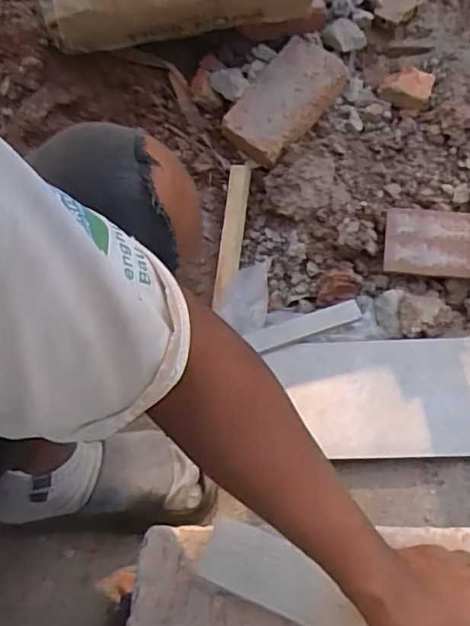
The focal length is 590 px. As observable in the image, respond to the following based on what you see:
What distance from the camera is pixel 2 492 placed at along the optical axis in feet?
2.120

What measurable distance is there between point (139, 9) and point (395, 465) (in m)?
0.640

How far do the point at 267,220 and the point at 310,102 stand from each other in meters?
0.183

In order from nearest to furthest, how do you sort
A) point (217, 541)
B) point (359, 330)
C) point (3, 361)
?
point (3, 361) < point (217, 541) < point (359, 330)

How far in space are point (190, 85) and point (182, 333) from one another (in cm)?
68.2

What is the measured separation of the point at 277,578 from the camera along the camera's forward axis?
49.2 centimetres

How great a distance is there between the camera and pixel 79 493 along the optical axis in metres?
0.643

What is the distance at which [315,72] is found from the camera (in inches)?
33.66

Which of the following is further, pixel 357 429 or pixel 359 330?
pixel 359 330

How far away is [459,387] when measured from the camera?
687 mm

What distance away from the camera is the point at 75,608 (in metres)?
0.645

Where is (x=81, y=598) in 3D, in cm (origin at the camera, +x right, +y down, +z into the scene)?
(-15.6, 29.2, 64.8)

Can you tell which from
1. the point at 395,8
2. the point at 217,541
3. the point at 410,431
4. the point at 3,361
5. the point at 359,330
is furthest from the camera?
the point at 395,8

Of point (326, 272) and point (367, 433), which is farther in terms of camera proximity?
point (326, 272)

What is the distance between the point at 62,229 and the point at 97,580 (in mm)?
517

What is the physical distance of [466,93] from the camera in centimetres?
86.6

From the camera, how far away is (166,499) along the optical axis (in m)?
0.659

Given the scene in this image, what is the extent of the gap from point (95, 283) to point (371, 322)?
0.587 meters

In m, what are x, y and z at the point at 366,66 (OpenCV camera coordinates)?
(0.213, -0.400, 0.912)

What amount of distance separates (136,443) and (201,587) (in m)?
0.212

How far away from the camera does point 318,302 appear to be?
2.679 feet

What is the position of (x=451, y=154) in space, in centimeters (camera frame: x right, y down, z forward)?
(33.1, -24.2, 86.1)

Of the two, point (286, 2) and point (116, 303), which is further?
point (286, 2)
